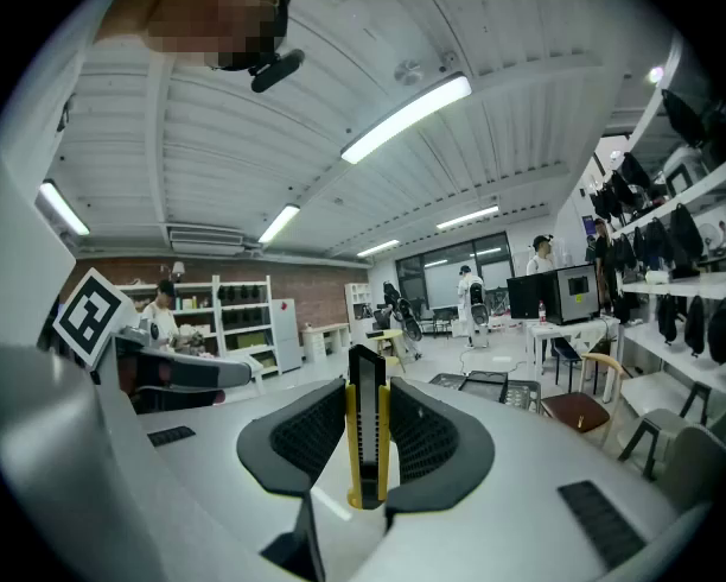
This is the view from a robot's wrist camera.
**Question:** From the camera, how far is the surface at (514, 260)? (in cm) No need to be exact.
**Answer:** 359 cm.

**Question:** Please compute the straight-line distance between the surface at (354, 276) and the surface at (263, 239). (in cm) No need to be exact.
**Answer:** 350 cm.

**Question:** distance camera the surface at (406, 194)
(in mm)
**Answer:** 2762 mm.

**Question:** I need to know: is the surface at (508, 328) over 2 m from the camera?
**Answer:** Yes.

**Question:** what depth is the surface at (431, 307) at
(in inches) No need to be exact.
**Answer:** 208 in.

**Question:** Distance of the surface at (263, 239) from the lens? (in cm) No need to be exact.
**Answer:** 279 cm.

